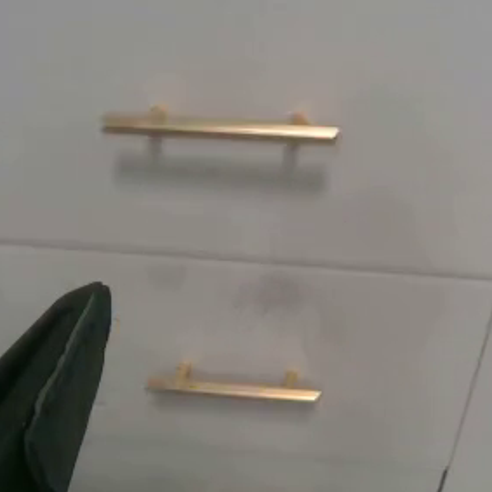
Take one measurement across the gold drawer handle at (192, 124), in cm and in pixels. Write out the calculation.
Actual size ≈ 14.5 cm
Endpoints: (103, 121), (337, 130)
Size in pixels = √((337 − 103)² + (130 − 121)²) = 234 px
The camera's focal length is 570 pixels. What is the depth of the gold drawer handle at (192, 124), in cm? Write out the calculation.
Depth = focal length × actual size ÷ size in pixels = 570 × 14.5 ÷ 234 = 35.3 cm
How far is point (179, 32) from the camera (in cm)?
32.2
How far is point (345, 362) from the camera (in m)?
0.475
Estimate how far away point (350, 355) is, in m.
0.470
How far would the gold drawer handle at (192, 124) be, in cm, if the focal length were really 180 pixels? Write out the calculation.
Depth = focal length × actual size ÷ size in pixels = 180 × 14.5 ÷ 234 = 11.2 cm
